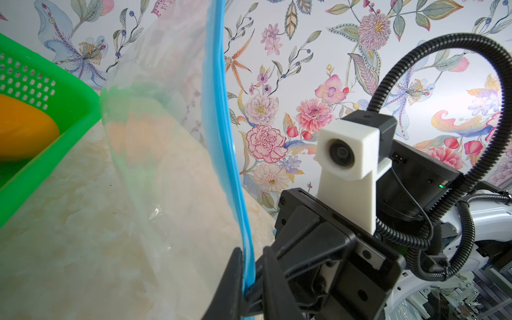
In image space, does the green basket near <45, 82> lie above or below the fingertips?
The green basket near <45, 82> appears above the fingertips in the image.
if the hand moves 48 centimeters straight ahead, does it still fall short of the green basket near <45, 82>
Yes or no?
No
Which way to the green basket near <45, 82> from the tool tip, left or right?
I'd say left.
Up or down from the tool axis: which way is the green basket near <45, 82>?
It's up.
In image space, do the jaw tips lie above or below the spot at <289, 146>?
In the image, the jaw tips are below the spot at <289, 146>.
